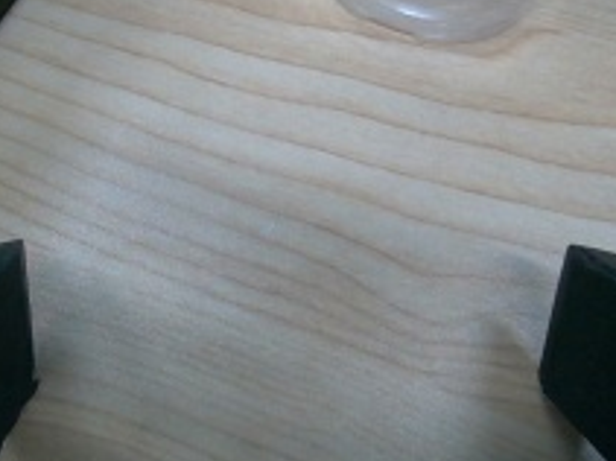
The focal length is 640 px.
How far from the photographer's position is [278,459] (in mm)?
94

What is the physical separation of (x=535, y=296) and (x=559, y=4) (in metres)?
0.072

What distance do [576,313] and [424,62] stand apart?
0.219ft

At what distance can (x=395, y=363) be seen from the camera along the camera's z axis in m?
0.103

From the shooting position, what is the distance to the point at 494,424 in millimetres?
100

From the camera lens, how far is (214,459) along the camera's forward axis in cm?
9.3

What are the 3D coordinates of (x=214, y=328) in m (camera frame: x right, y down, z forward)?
(-0.015, 0.016, 0.103)

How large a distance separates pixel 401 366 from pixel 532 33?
81 millimetres

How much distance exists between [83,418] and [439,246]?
66 mm

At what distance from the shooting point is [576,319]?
8.8 cm

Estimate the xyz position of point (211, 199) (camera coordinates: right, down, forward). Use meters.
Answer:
(-0.018, -0.006, 0.115)

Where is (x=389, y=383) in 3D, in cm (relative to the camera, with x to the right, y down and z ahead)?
(1.2, 2.4, 10.1)

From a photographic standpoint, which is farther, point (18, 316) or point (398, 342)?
point (398, 342)

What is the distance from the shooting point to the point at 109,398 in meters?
0.095

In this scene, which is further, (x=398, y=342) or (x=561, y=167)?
(x=561, y=167)

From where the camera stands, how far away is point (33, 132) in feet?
0.386

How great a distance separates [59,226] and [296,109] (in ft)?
0.167

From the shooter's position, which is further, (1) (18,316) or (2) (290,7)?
(2) (290,7)

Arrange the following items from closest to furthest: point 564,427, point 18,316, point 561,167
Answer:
point 18,316 → point 564,427 → point 561,167

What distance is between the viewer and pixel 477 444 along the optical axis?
0.098 m

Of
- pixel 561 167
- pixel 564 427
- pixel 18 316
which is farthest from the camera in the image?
pixel 561 167

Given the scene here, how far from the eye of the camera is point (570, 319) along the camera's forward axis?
89 mm

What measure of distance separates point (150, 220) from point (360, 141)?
0.140 ft
